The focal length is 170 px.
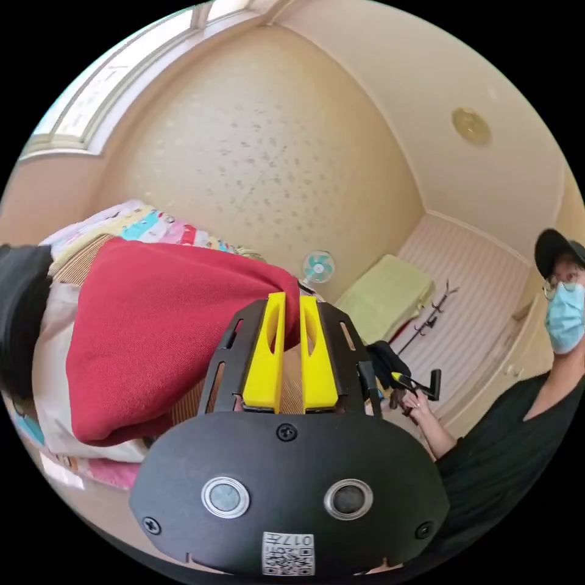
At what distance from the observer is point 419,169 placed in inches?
75.30

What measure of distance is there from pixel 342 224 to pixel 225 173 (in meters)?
1.598

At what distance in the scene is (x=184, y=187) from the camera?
1.213m

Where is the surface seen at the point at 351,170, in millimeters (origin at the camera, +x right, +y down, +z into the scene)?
(716, -1645, 1764)

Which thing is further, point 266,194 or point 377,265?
point 377,265

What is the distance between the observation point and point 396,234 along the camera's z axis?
2.746 metres

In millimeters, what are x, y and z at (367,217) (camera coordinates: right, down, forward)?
(1079, -1230, 2280)

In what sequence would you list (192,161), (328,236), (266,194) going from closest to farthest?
1. (192,161)
2. (266,194)
3. (328,236)

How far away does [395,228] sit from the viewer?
8.639ft

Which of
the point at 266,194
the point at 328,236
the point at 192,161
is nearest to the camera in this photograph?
the point at 192,161

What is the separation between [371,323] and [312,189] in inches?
82.54

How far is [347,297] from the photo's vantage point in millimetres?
2965

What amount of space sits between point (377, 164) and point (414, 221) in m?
1.586

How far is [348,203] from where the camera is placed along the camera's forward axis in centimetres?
203.0

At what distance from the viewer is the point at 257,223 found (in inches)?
68.23

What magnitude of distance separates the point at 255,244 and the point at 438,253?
3206mm

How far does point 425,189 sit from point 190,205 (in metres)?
3.755

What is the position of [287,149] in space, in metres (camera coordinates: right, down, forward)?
(-0.076, -1.562, 1.383)

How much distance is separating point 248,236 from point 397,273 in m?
2.392

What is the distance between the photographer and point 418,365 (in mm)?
2274

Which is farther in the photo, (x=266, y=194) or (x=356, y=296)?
(x=356, y=296)

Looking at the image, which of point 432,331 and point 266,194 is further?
point 432,331

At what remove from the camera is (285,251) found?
6.776 feet
